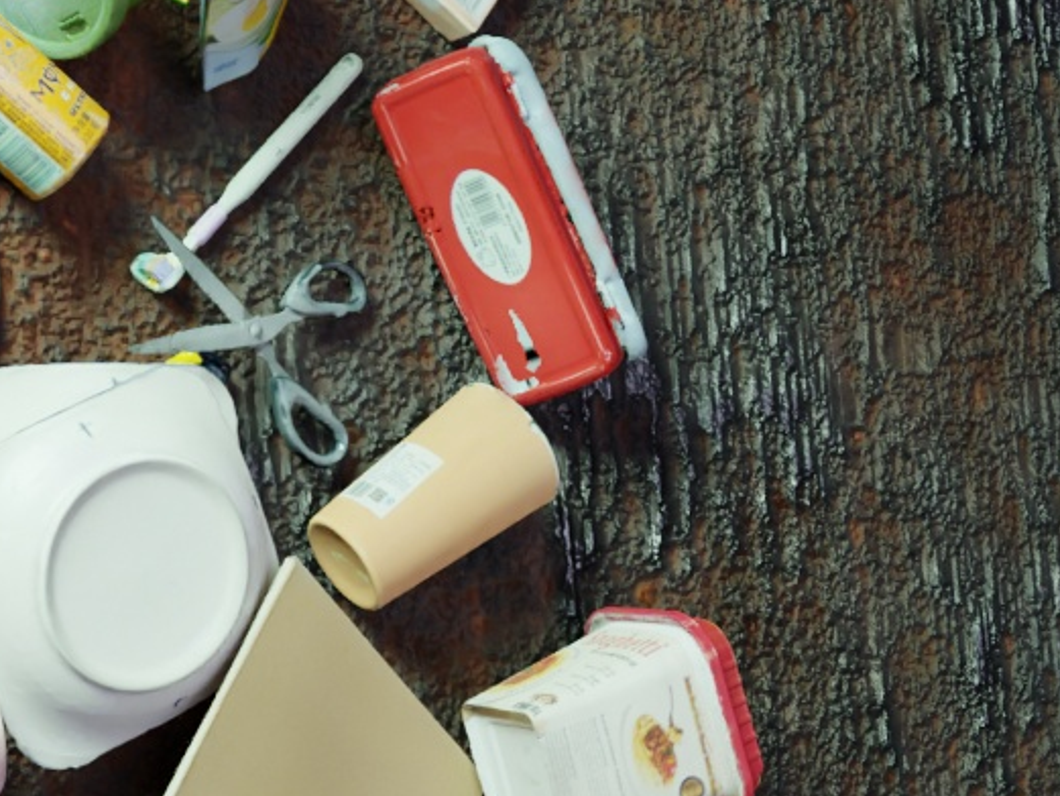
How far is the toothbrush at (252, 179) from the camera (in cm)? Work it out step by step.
Edges: (140, 284), (363, 69)
Real size across the line of sight ≈ 16.7 cm
Apparent size = √((363 - 140)² + (284 - 69)²) = 310 px
Focal length ≈ 1870 px
Distance = focal length × real size / apparent size = 1870 × 16.7 / 310 = 100.7 cm
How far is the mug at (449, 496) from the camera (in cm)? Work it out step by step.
Edges: (325, 576), (535, 423)
Real size across the line of sight ≈ 13.8 cm
Apparent size = √((535 - 325)² + (576 - 423)²) = 260 px
Distance = focal length × real size / apparent size = 1870 × 13.8 / 260 = 99.3 cm
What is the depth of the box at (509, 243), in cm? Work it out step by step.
Edges: (437, 57), (582, 388)
Real size across the line of sight ≈ 20.6 cm
Apparent size = √((582 - 437)² + (388 - 57)²) = 361 px
Distance = focal length × real size / apparent size = 1870 × 20.6 / 361 = 106.7 cm
